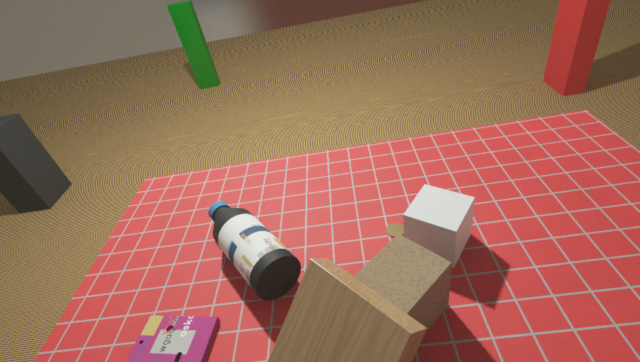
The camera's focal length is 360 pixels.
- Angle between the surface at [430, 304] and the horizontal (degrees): 90
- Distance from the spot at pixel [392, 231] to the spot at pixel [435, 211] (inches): 3.1
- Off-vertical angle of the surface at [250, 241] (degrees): 83
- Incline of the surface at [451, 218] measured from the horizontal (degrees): 0
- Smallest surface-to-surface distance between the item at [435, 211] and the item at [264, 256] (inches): 5.0
